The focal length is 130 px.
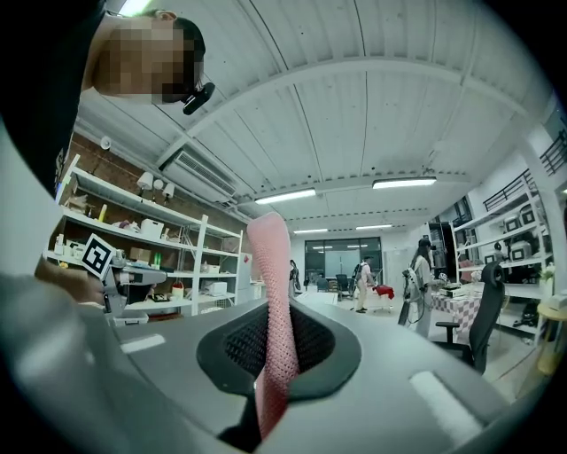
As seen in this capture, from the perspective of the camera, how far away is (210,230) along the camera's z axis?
247.2cm

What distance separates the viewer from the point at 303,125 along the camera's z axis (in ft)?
4.65

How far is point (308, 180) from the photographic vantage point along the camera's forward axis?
2551mm

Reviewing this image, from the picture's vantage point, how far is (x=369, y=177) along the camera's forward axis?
7.098 feet

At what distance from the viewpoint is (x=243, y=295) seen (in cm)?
288.4

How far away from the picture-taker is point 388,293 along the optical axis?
2.66 metres

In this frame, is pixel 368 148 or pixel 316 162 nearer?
pixel 368 148

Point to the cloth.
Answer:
[271,267]

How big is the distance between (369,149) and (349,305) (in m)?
4.14

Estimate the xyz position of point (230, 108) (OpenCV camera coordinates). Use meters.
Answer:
(-0.534, -1.240, 1.048)

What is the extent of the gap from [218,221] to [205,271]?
55.07 inches

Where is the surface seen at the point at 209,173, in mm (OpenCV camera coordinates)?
(-1251, -959, 2026)

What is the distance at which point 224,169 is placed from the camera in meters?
2.12

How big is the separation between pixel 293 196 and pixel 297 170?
470mm

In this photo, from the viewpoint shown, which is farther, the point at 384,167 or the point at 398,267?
the point at 398,267

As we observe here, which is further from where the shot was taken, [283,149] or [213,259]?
[213,259]

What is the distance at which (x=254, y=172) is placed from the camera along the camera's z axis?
2.36 m

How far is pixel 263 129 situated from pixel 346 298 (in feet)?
18.16
